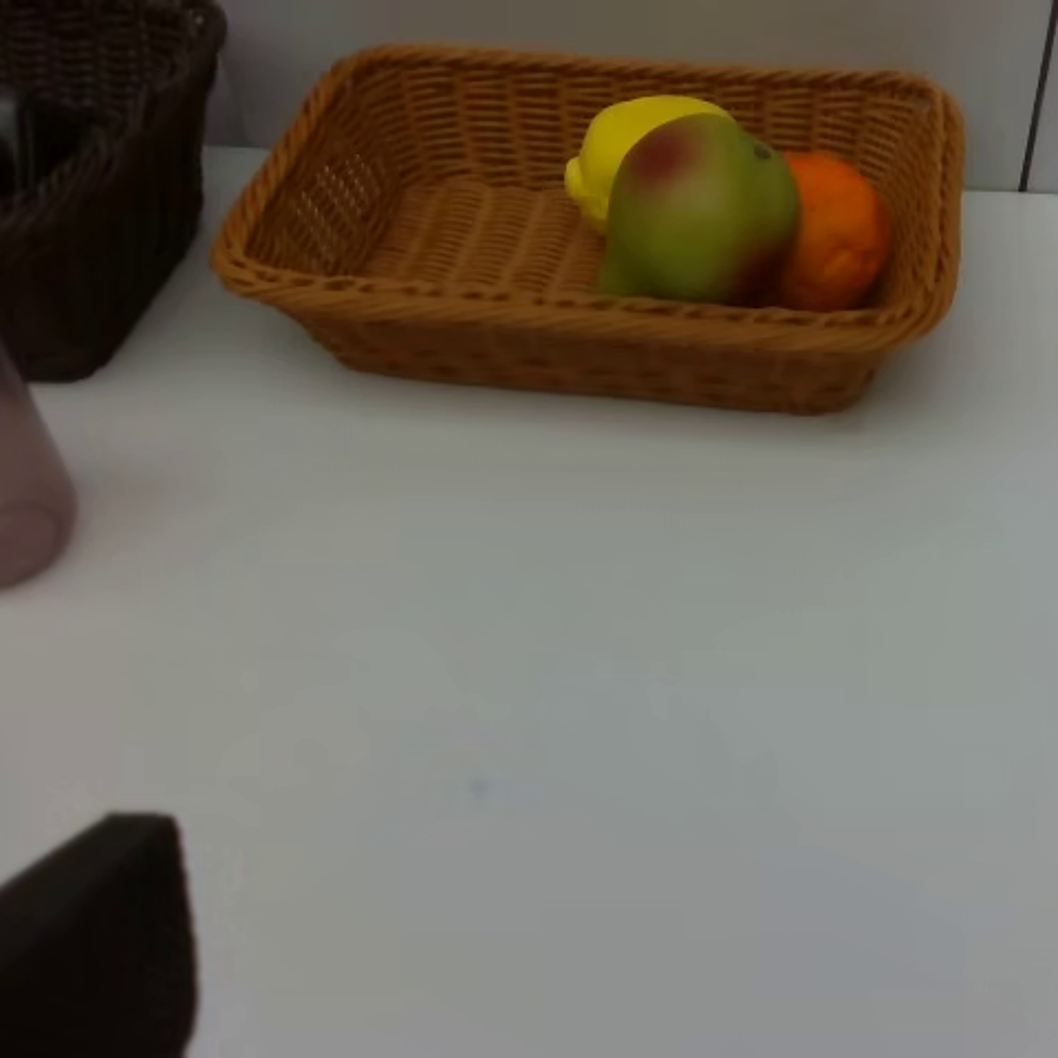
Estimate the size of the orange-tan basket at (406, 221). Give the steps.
Actual size ≈ 30.0 cm
Opposite edges: (235, 207), (957, 249)
Apparent size = √((957 - 235)² + (249 - 207)²) = 723 px
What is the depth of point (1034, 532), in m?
0.526
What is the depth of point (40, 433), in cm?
50.8
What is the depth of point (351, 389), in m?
0.589
